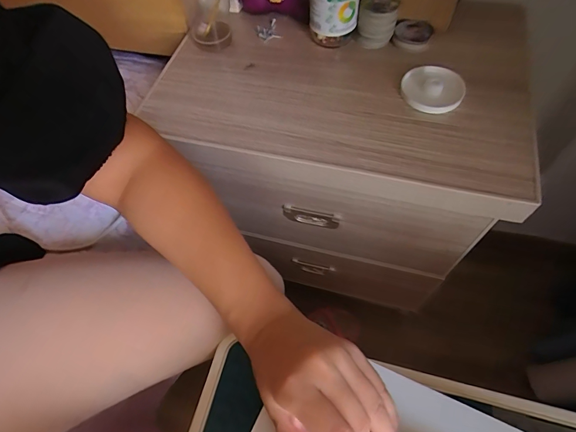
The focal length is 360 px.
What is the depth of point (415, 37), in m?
0.443
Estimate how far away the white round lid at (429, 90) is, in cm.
41.1
